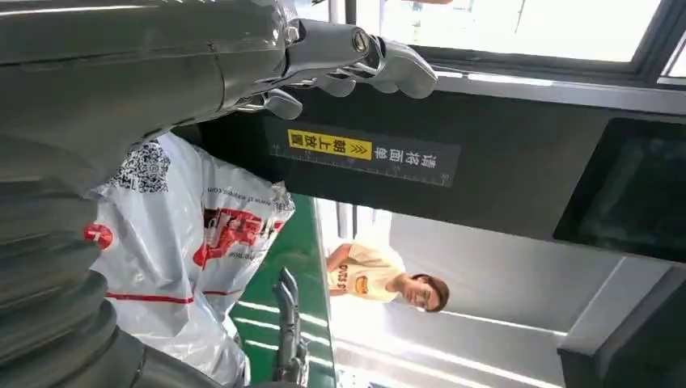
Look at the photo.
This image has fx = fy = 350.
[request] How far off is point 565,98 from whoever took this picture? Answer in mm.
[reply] 274mm
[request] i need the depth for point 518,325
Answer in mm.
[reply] 3318mm
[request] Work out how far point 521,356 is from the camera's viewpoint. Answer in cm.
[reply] 313.4cm
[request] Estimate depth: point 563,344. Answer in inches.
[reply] 129.3in
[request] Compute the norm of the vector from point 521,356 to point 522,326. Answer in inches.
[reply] 11.5in
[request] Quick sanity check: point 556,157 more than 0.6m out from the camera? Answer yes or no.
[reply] No
